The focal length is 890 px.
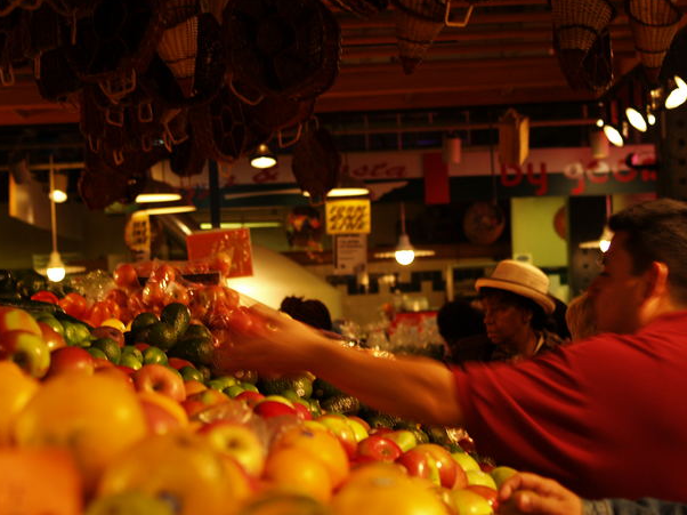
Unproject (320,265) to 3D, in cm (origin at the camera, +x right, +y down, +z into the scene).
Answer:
(-38, 13, 1443)

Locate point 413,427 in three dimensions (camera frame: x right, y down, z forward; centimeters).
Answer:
(25, 61, 321)

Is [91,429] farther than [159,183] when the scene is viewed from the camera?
No

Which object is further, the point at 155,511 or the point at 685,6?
the point at 685,6

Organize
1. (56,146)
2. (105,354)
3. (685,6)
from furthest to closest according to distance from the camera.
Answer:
(56,146) → (685,6) → (105,354)

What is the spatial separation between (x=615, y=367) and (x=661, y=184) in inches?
245

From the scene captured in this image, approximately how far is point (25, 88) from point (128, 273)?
7.78 ft

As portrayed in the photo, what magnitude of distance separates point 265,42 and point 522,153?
398 cm

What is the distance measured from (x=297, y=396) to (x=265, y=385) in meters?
0.26

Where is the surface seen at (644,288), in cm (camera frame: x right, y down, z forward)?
(73, 8, 221)

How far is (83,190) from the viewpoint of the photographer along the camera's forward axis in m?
5.87

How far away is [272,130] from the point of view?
4582mm

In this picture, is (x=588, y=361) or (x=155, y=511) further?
(x=588, y=361)

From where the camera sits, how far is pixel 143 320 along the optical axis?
3.81 metres

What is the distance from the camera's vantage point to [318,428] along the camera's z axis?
66.4 inches

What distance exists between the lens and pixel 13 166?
9.40m

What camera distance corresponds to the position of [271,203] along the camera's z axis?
451 inches

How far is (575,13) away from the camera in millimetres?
3912

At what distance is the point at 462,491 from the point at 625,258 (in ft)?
2.69

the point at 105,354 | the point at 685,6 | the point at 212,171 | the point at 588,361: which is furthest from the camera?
the point at 212,171

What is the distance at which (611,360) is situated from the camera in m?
1.93

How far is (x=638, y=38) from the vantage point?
4.32m

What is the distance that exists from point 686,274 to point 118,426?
161cm
